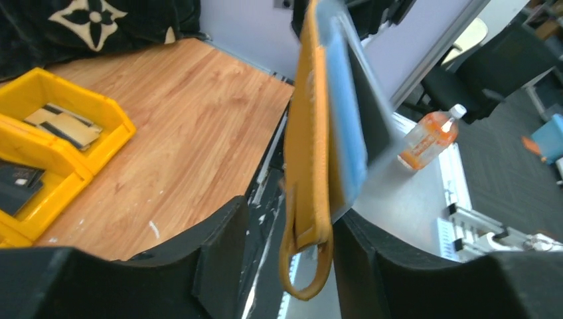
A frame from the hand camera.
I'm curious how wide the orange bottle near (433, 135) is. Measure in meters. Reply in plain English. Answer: The true width of the orange bottle near (433, 135) is 0.093 meters.
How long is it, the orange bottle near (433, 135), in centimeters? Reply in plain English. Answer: From one end to the other, the orange bottle near (433, 135) is roughly 20.5 centimeters.
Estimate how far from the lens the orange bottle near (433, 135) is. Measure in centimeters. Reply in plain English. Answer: From the lens, the orange bottle near (433, 135) is about 72.0 centimeters away.
